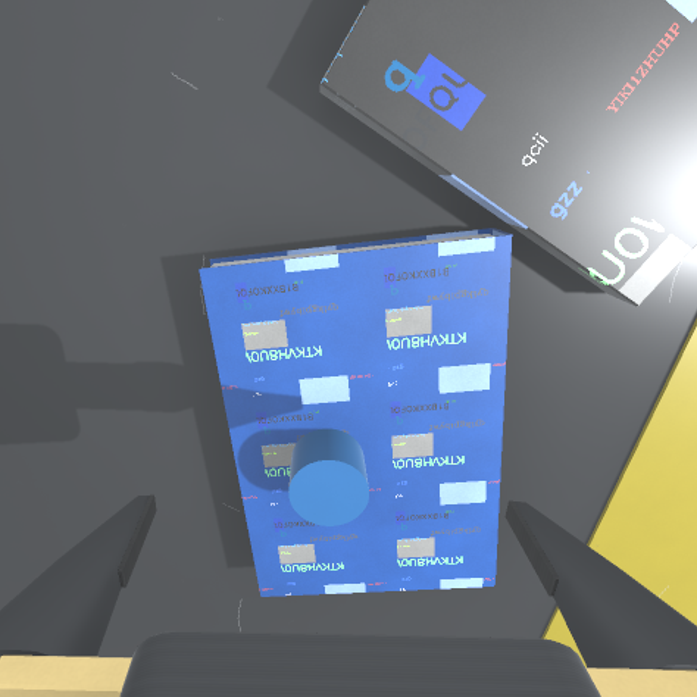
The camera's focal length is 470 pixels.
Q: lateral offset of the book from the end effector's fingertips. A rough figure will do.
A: 1 in right
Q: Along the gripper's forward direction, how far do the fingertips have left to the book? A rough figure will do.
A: 3 in
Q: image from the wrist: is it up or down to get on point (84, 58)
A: up
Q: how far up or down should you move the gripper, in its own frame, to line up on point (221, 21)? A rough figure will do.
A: 6 in up
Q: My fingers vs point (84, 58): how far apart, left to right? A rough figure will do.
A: 4 in left
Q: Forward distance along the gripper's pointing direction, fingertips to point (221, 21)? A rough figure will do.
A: 4 in
